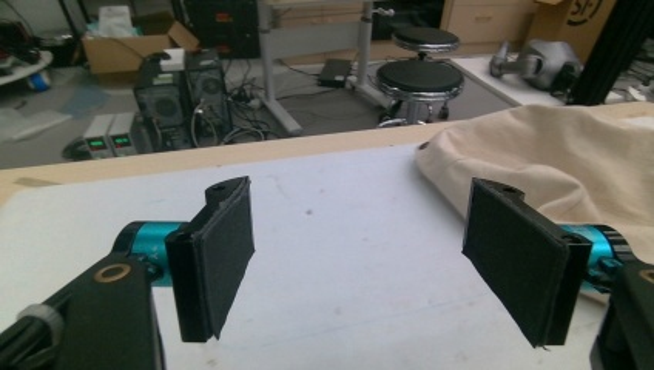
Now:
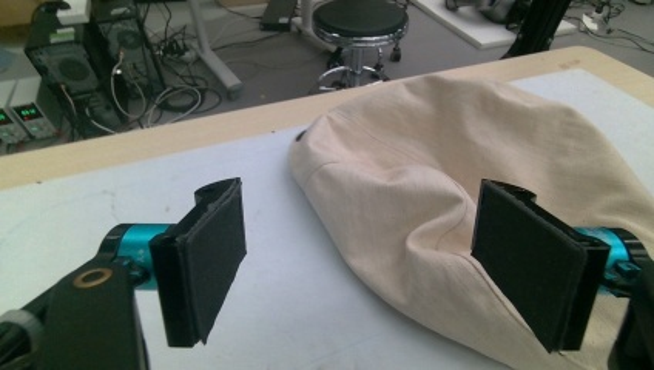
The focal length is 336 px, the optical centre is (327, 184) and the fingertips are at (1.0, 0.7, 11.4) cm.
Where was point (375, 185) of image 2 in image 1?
[507, 173]
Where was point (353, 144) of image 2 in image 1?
[466, 154]
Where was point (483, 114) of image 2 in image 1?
[582, 133]
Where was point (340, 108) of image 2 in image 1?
[456, 126]
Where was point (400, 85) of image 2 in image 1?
[505, 112]
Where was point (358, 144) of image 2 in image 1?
[470, 154]
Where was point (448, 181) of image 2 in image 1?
[565, 174]
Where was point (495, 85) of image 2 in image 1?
[592, 112]
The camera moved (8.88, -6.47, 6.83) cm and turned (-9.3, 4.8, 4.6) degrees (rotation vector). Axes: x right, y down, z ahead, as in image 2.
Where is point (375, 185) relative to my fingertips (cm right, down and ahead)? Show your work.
Match in image 1: (507, 173)
Lens distortion: small
Corrected for the turn = (507, 173) rotated by (9.3, -4.8, -4.6) degrees = (472, 106)
Disparity in x = 472 - 375 = 97 px
Pixels from centre = 472 - 327 = 145 px
Depth = (focal length * move right - pixels from centre * move ahead) / disparity = (336 * 8.88 - 145 * 6.83) / 97 = (2983.68 - 990.35) / 97 = 1993.33 / 97 = 20.5 cm
Right of the camera = (x - centre x) * depth / focal length = (375 - 327) * 20.5 / 336 = 2.9 cm
Down from the camera = (y - centre y) * depth / focal length = (185 - 184) * 20.5 / 336 = 0.1 cm
From the fingertips = (right, down, depth) - fingertips = (2.9, 0.1, 20.5) - (1.0, 0.7, 11.4) = (1.9, -0.6, 9.1) cm
Would the fingertips close on that exact spot? no
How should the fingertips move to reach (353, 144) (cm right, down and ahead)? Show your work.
Match in image 1: (466, 154)
Lens distortion: small
Corrected for the turn = (466, 154) rotated by (9.3, -4.8, -4.6) degrees = (433, 89)
Disparity in x = 433 - 353 = 80 px
Pixels from centre = 433 - 327 = 106 px
Depth = (focal length * move right - pixels from centre * move ahead) / disparity = (336 * 8.88 - 106 * 6.83) / 80 = (2983.68 - 723.98) / 80 = 2259.7 / 80 = 28.2 cm
Right of the camera = (x - centre x) * depth / focal length = (353 - 327) * 28.2 / 336 = 2.2 cm
Down from the camera = (y - centre y) * depth / focal length = (144 - 184) * 28.2 / 336 = -3.4 cm
From the fingertips = (right, down, depth) - fingertips = (2.2, -3.4, 28.2) - (1.0, 0.7, 11.4) = (1.2, -4.1, 16.8) cm
Would the fingertips close on that exact spot? no
